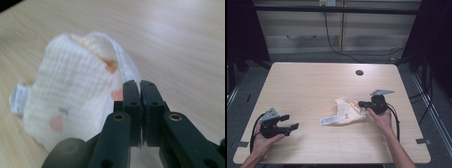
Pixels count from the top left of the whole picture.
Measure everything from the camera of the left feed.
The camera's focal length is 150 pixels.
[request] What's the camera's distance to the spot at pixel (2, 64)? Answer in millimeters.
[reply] 283 millimeters
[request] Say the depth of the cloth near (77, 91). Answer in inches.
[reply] 6.2 inches
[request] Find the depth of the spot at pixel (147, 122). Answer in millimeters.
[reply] 75 millimeters
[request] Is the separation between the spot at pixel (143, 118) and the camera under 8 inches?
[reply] yes
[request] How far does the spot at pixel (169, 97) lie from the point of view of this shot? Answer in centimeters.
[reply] 15.9 centimeters
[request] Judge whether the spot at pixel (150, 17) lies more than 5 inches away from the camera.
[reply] yes
